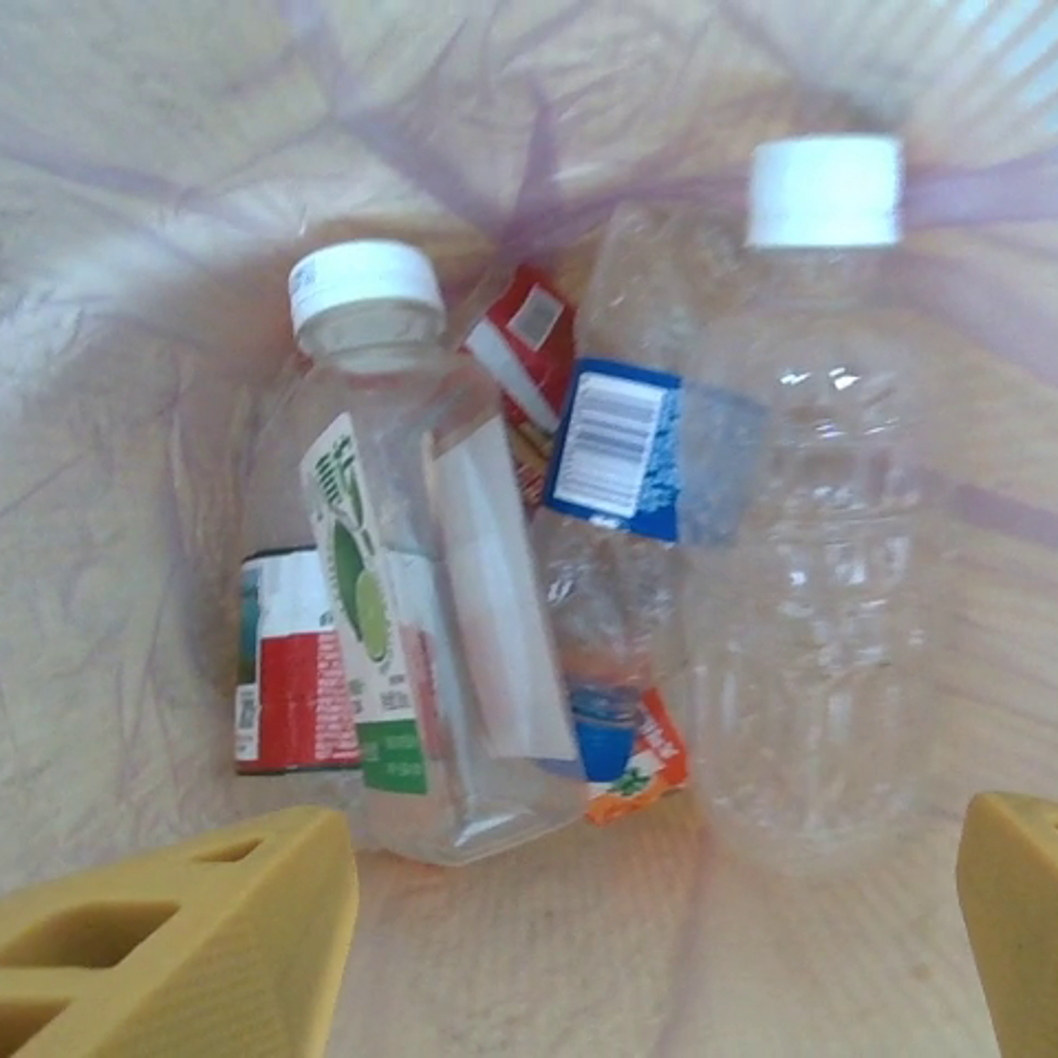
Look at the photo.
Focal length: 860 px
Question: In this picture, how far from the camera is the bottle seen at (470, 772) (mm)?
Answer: 205 mm

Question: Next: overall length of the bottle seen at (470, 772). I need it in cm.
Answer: 15.2 cm

